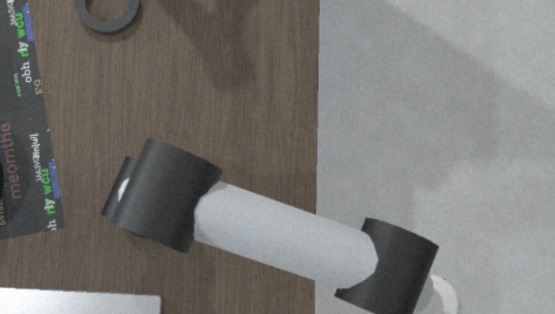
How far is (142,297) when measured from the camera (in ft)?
4.549

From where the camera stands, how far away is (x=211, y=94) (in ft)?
4.755

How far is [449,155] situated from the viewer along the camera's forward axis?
6.966 ft

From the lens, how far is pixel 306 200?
1.428 m

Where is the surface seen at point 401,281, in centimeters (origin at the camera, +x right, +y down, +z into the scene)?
(13.4, 13.5, 90.5)

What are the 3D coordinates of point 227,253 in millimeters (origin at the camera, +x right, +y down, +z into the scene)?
(-85, 164, 1412)

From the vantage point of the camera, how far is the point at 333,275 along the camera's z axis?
35.68 inches

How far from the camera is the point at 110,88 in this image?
1446mm

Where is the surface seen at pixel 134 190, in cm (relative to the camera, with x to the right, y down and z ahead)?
(-14.7, 3.4, 85.3)

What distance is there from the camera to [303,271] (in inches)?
35.60

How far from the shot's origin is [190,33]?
57.62 inches

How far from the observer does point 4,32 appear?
4.774 ft
